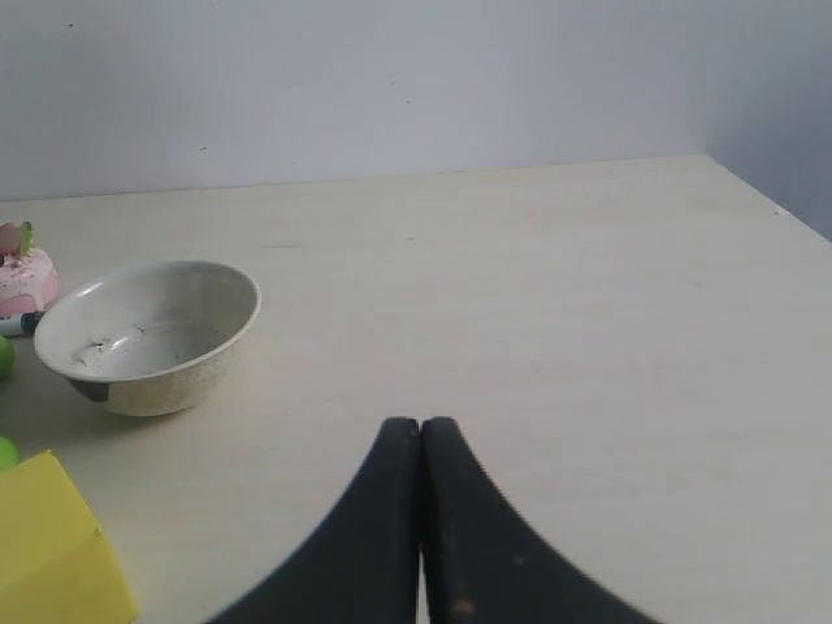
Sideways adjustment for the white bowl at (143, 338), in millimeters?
179 millimeters to the left
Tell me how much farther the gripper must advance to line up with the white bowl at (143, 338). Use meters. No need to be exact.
approximately 0.29 meters
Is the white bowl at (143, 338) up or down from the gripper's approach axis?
down
